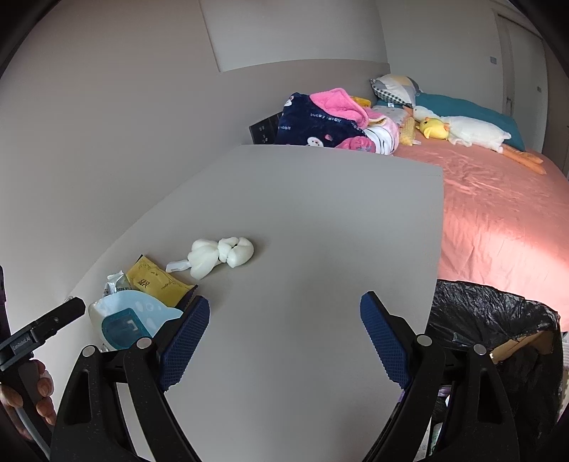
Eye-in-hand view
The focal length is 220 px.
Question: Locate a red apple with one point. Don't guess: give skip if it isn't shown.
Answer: skip

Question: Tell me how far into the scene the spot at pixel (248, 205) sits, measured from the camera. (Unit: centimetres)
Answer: 32.3 cm

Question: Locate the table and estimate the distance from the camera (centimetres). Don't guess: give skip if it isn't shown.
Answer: (302, 213), 28.2 cm

